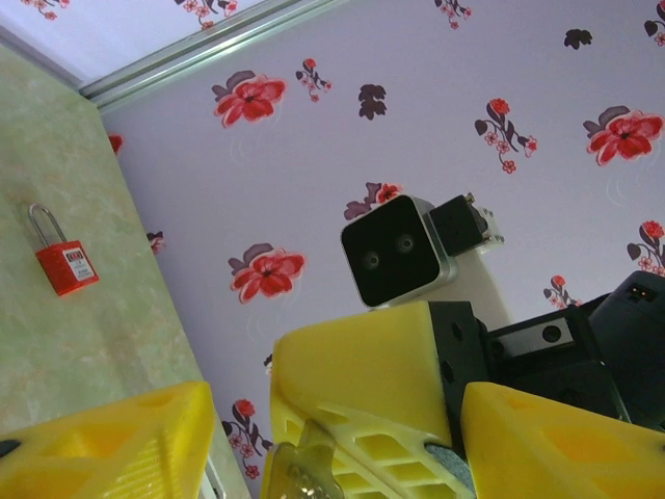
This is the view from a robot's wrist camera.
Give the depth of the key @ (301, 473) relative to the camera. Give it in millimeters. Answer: 92mm
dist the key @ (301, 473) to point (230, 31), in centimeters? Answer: 67.5cm
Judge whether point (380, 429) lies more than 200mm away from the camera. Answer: no
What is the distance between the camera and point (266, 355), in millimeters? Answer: 621mm
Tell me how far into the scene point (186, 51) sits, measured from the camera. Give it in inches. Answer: 24.7in
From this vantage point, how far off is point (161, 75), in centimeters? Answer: 63.4cm
